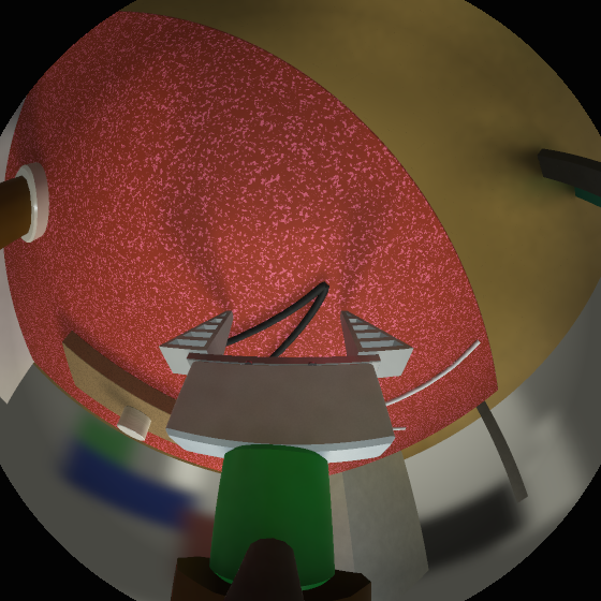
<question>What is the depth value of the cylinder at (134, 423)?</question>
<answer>20.3 cm.</answer>
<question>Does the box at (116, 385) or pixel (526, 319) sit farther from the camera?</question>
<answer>Pixel (526, 319).</answer>
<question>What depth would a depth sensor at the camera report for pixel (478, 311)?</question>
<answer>18.1 cm.</answer>
